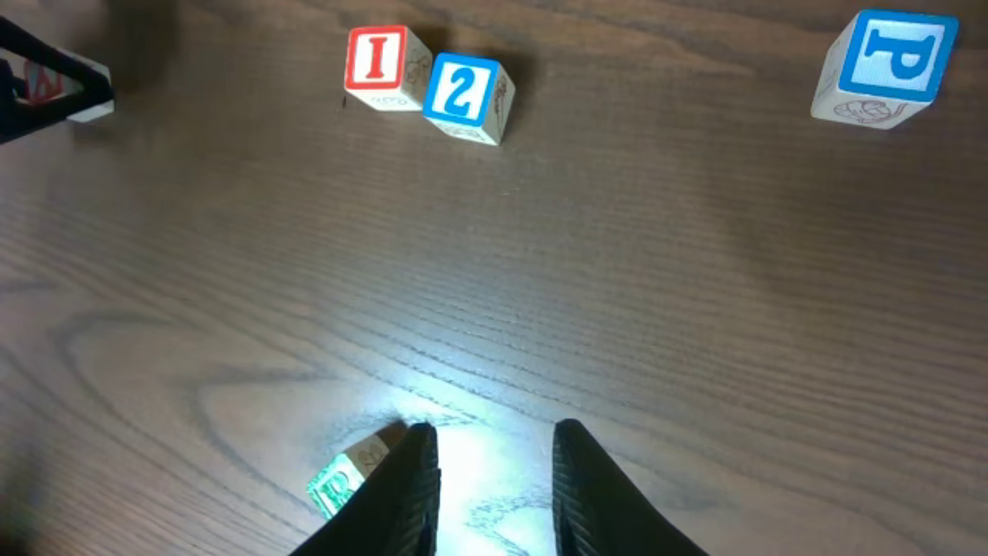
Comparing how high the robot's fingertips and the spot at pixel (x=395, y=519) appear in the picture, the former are higher.
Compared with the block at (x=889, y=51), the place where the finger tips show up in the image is lower.
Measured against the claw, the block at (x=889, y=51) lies right.
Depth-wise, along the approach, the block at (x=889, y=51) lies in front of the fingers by 116 mm.
